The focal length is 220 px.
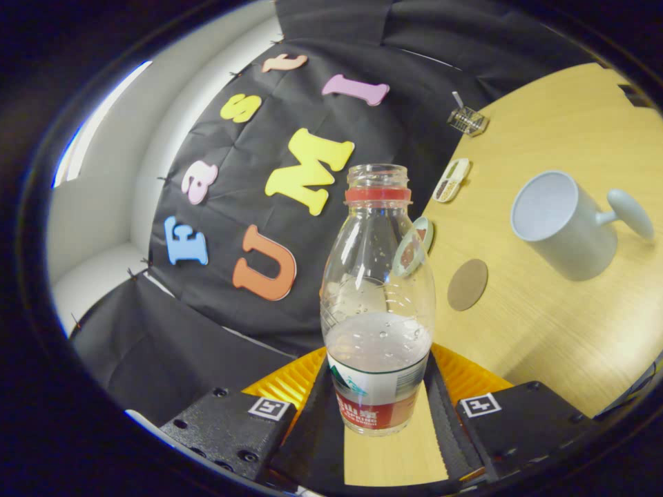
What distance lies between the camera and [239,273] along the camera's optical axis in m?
0.956

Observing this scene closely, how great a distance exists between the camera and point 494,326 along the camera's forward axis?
0.222 m

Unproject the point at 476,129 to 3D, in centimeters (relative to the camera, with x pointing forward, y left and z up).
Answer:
(49.3, -43.6, 44.9)

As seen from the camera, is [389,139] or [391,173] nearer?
[391,173]

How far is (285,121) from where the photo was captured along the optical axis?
2.777 feet

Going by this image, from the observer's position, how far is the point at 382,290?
9.2cm

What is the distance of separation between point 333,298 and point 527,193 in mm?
204

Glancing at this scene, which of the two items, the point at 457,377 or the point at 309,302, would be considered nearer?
the point at 457,377

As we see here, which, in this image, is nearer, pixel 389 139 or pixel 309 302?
pixel 389 139

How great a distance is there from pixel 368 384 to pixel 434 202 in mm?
742

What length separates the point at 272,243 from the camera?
0.923 m

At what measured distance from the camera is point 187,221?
0.970 metres

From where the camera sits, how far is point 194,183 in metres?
0.946

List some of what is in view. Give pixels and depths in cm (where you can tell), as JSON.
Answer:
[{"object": "round brown coaster", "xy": [467, 284], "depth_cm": 33.4}, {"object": "clear plastic bottle", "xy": [377, 304]}, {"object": "white cup", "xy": [565, 224]}, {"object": "wooden table", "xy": [569, 325]}]

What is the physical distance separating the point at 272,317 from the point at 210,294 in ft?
1.175

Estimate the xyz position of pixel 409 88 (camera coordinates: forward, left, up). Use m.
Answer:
(0.717, -0.303, 0.870)

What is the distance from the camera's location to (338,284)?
0.099 m

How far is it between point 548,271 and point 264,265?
37.30 inches
